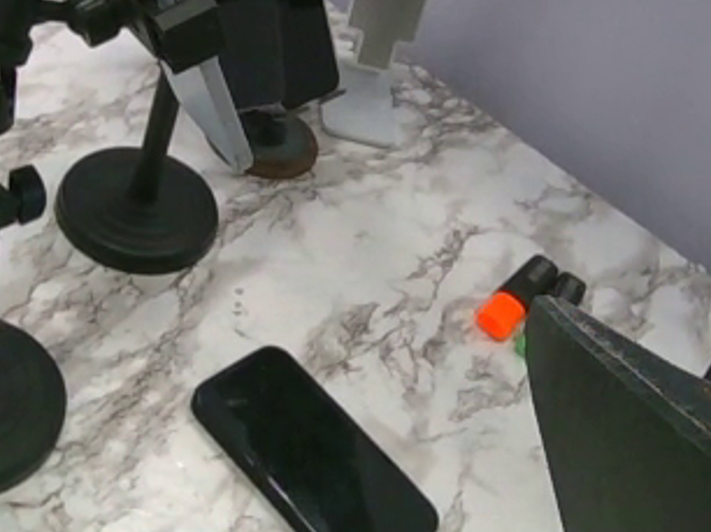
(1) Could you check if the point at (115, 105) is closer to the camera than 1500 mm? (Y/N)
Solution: Y
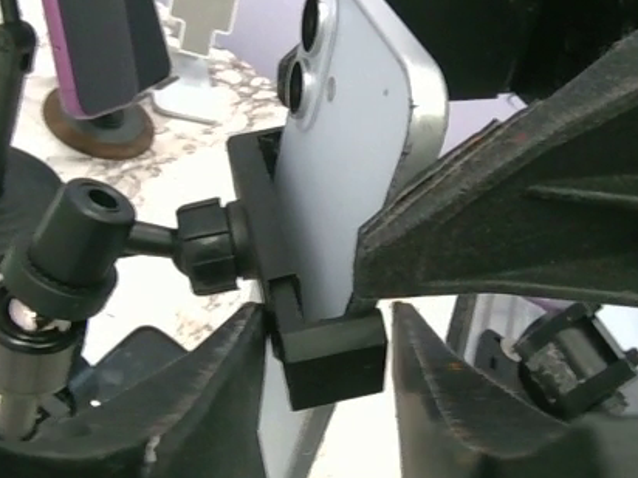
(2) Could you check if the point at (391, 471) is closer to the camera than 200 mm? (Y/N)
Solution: N
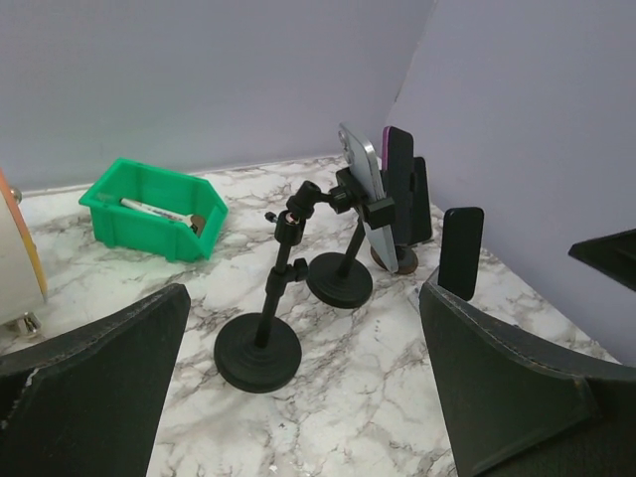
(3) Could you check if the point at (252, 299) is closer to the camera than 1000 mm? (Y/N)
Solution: Y
